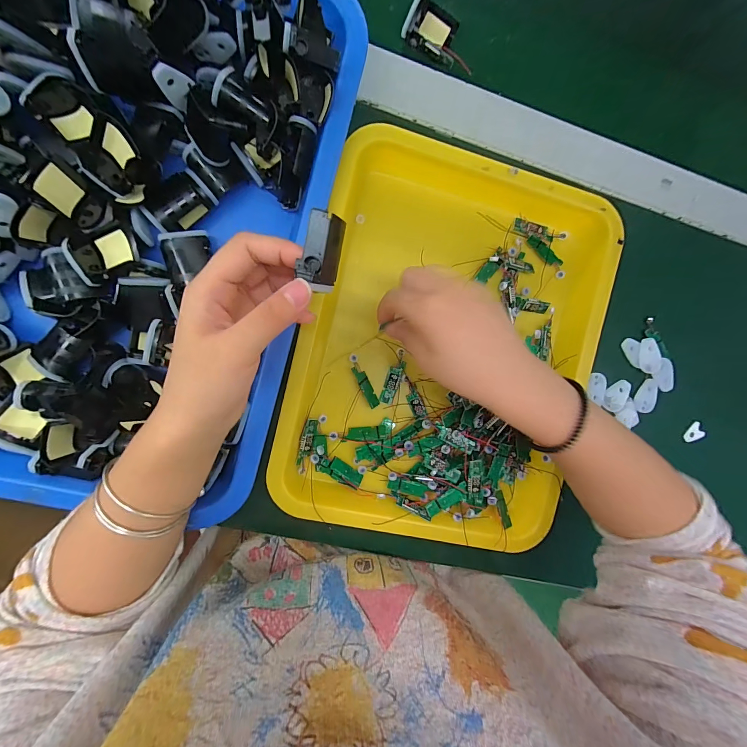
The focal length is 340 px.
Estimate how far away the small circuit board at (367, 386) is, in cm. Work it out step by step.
Edge pixels: (354, 363), (376, 407)
Actual size ≈ 4.5 cm
Size in pixels = √((376 - 354)² + (407 - 363)²) = 49 px
Depth = focal length · actual size / size in pixels = 340 · 4.5 / 49 = 31.2 cm
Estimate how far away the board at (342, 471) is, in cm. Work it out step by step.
Edge pixels: (318, 460), (361, 482)
Actual size ≈ 4.4 cm
Size in pixels = √((361 - 318)² + (482 - 460)²) = 48 px
Depth = focal length · actual size / size in pixels = 340 · 4.4 / 48 = 31.2 cm
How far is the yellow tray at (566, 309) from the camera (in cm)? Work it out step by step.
Edge pixels: (485, 156), (390, 533)
Actual size ≈ 34.8 cm
Size in pixels = √((485 - 390)² + (533 - 156)²) = 389 px
Depth = focal length · actual size / size in pixels = 340 · 34.8 / 389 = 30.4 cm
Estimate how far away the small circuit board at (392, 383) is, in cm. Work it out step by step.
Edge pixels: (401, 361), (385, 404)
Actual size ≈ 4.2 cm
Size in pixels = √((401 - 385)² + (404 - 361)²) = 46 px
Depth = focal length · actual size / size in pixels = 340 · 4.2 / 46 = 31.0 cm
